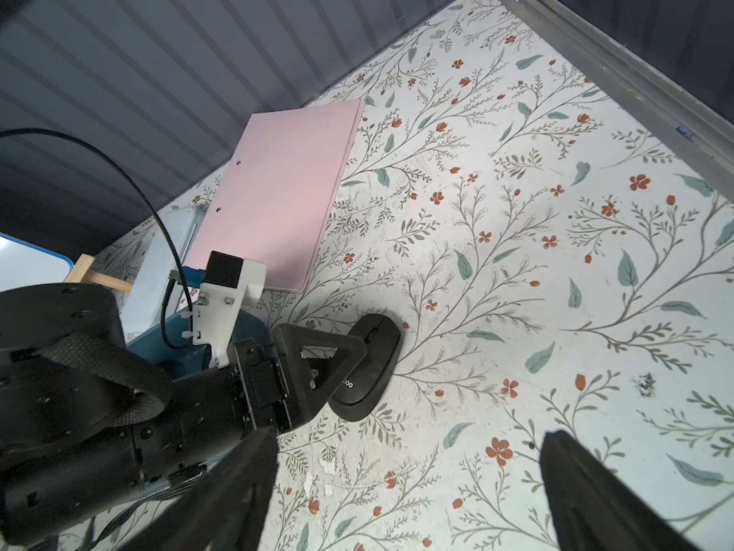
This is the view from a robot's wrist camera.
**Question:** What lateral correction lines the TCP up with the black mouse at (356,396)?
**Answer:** Left by 52mm.

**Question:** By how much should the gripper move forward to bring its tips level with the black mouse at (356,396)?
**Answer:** 141mm.

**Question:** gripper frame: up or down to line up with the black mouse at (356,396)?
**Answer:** Down.

